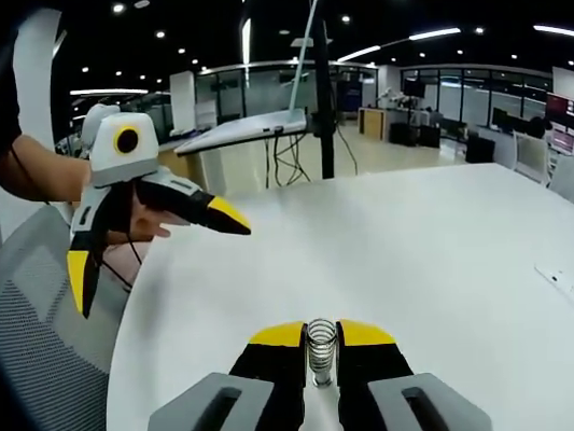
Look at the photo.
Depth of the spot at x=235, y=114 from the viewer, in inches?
210 in

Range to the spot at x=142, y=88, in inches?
175 in

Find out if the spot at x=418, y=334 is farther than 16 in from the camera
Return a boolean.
false

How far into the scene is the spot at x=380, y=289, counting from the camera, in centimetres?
23 cm

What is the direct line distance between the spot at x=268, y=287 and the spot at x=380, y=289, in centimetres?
13 cm

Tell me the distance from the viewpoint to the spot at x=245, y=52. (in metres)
4.49 m

